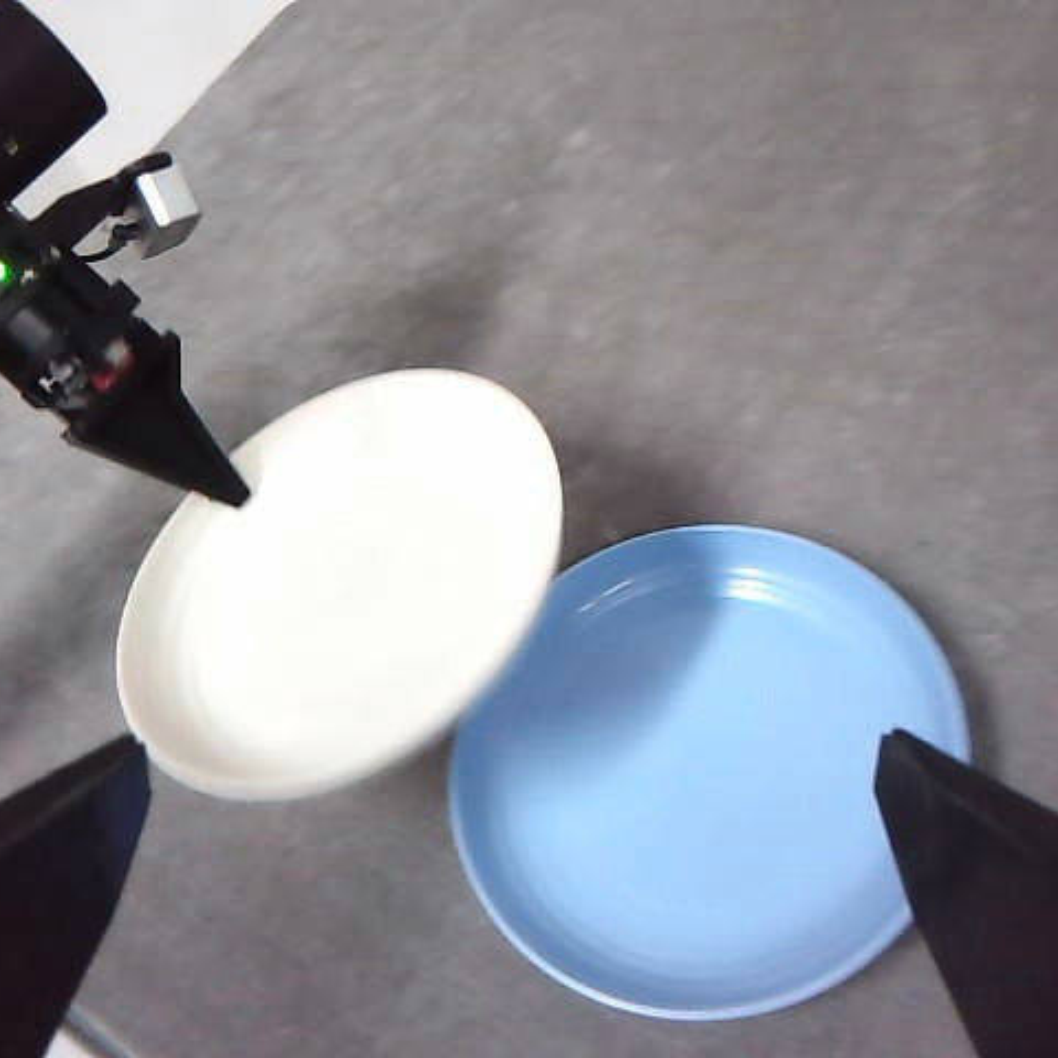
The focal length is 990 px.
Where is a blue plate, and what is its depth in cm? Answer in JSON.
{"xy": [673, 838], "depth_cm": 39.0}
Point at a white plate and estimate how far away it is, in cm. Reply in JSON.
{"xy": [309, 629], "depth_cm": 39.6}
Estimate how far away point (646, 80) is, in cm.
68.3
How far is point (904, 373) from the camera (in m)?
0.48
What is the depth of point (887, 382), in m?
0.48
